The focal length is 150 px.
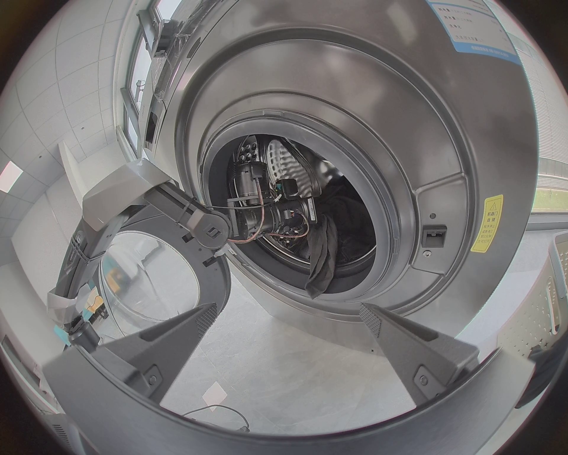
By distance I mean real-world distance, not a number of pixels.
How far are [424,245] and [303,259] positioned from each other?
27.9 cm

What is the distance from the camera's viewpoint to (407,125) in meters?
0.071

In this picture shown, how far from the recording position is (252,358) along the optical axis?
1.563 ft

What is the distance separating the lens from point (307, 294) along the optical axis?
29.4 cm

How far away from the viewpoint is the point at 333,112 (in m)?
0.094

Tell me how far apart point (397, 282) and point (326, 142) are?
6.88 inches

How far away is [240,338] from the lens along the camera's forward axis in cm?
57.2

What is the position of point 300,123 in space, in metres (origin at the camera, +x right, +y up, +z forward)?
(0.013, 0.084, 0.111)

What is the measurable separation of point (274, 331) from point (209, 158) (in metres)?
0.636

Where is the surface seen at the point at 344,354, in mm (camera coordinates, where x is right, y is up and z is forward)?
(192, -402, 382)

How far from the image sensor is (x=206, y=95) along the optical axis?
13.0 centimetres

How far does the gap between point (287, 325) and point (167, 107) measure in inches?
28.51

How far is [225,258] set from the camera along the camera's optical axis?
37.5 centimetres

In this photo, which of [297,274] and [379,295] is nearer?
[379,295]

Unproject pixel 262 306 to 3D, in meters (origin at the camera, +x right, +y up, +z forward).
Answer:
(-0.083, -0.311, 0.565)

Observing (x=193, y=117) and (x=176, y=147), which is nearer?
(x=193, y=117)

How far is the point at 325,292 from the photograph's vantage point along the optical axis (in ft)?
0.866

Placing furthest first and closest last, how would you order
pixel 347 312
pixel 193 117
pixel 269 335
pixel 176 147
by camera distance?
pixel 269 335 → pixel 347 312 → pixel 176 147 → pixel 193 117

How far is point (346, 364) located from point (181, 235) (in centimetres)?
58.1

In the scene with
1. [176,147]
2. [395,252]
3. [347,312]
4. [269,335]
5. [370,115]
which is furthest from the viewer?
[269,335]

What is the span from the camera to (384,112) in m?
0.075

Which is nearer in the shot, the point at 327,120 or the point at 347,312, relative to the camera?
the point at 327,120

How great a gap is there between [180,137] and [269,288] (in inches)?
14.62
